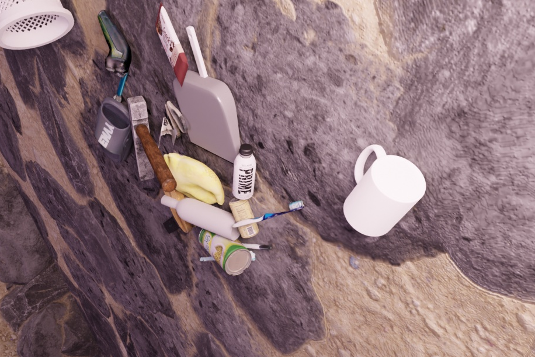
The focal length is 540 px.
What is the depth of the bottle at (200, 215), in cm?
115.9
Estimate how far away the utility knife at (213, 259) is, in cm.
121.5
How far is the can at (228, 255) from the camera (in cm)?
115.9
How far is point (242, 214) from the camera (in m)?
1.060
